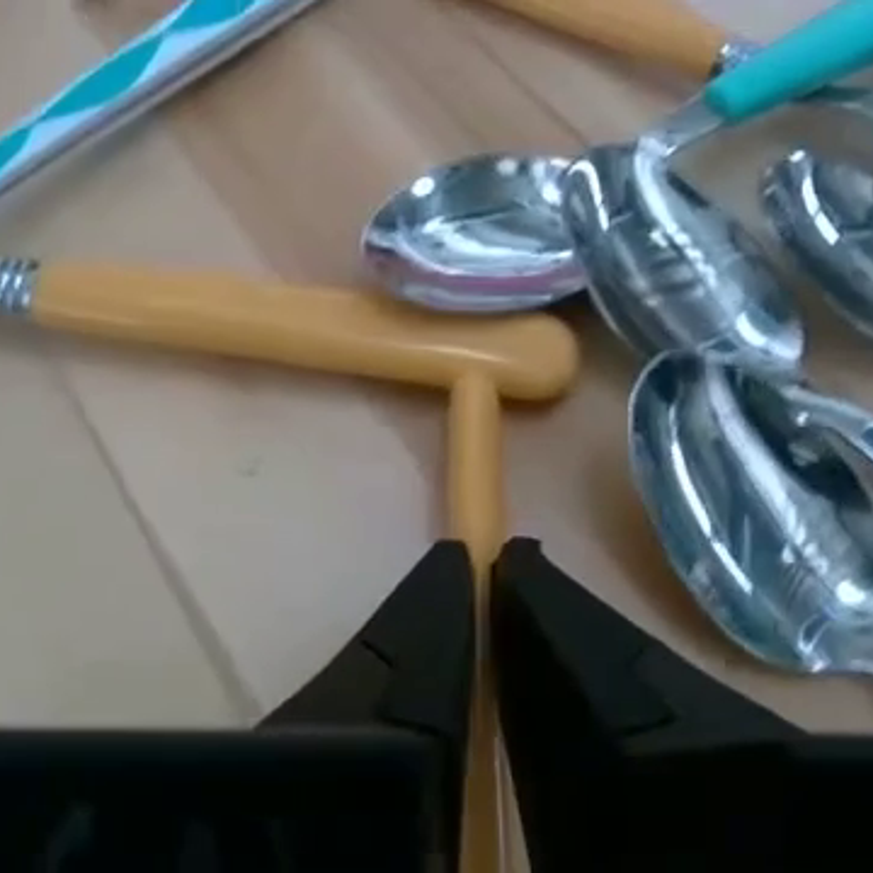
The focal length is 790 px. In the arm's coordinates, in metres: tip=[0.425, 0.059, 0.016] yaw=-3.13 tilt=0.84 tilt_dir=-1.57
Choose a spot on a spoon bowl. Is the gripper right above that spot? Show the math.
Spoon bowl: pixel (469, 246)
Going straight down, the gripper lands at: (464, 611)
Gap right in the picture ≈ 0.002 m
Gap up in the picture ≈ 0.063 m
Picture right, in the arm's axes = (cos(yaw), sin(yaw)) = (cos(-3.13), sin(-3.13)) = (-1.000, -0.012)
Picture up, in the arm's axes = (-sin(yaw), cos(yaw)) = (0.012, -1.000)
Move = gap right × picture right + gap up × picture up = 0.002 × (-1.000, -0.012) + 0.063 × (0.012, -1.000) = (-0.001, -0.063) m
New position = tip + move = (0.425, 0.059) + (-0.001, -0.063) = (0.424, -0.004) m
Length of the move = √((-0.001)² + (-0.063)²) = 0.063 m
Lined up (within 0.02 m)? 0.063 ≥ 0.02, so no
